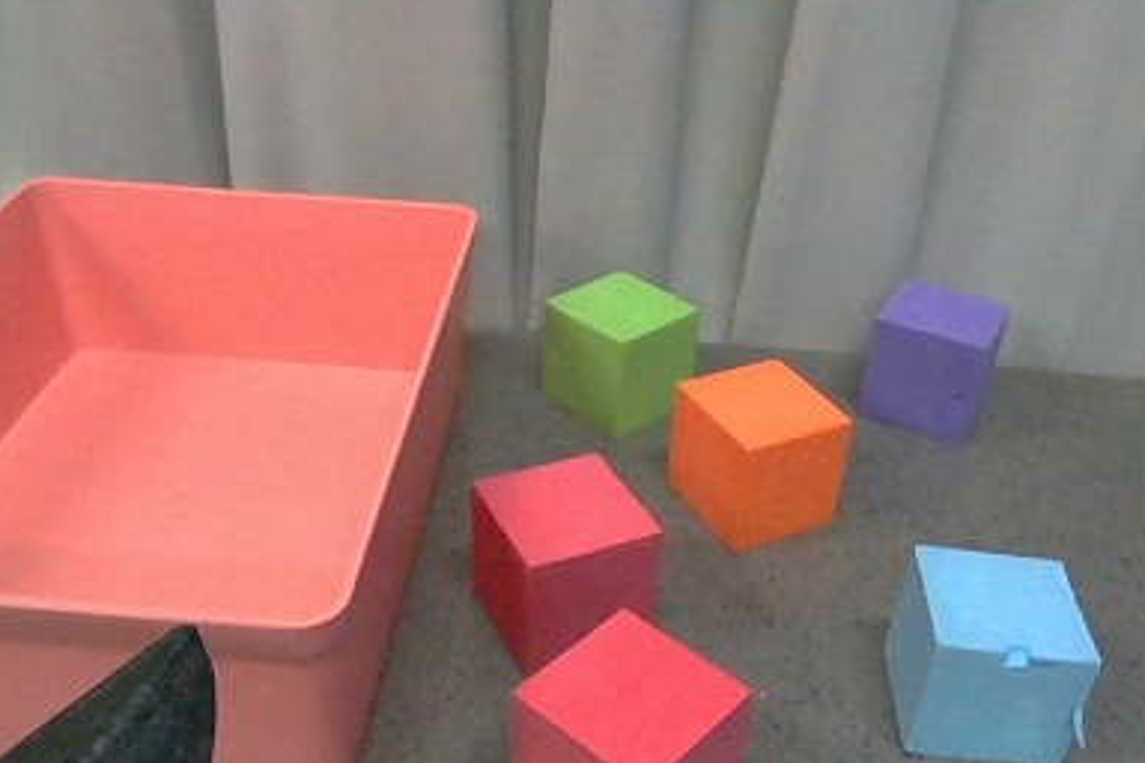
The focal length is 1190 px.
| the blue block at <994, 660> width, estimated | 83 millimetres. |
